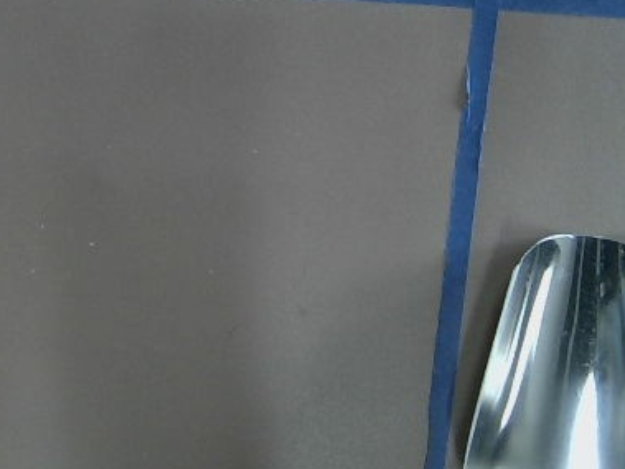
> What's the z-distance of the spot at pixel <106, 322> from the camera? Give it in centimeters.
roughly 33.9 centimeters
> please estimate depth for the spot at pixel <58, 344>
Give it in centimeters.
roughly 34.0 centimeters
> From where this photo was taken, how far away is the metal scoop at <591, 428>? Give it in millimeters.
roughly 331 millimeters
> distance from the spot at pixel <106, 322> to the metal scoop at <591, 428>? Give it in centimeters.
roughly 21.3 centimeters
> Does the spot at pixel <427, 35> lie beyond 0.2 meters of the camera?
yes
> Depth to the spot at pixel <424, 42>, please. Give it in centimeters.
roughly 32.4 centimeters
